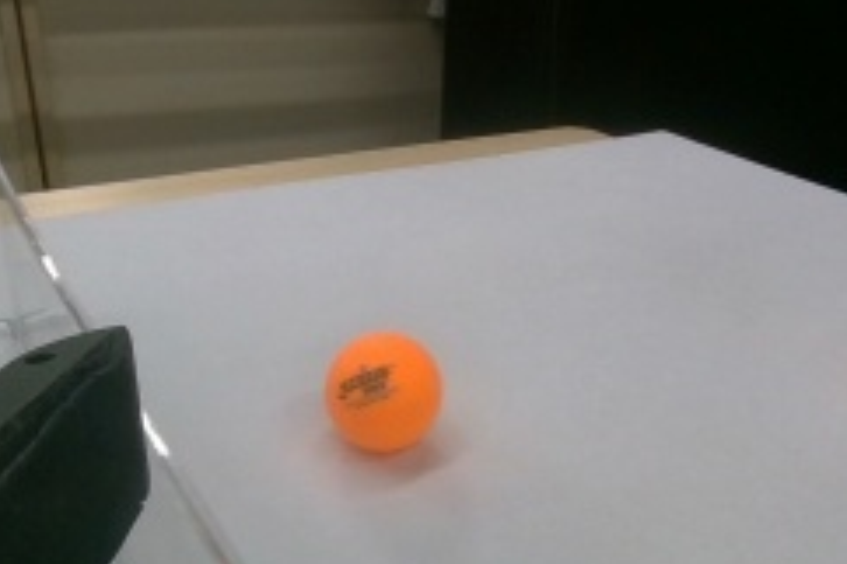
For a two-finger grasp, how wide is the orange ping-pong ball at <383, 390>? 0.037 m
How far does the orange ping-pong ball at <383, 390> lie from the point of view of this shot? 0.244 m
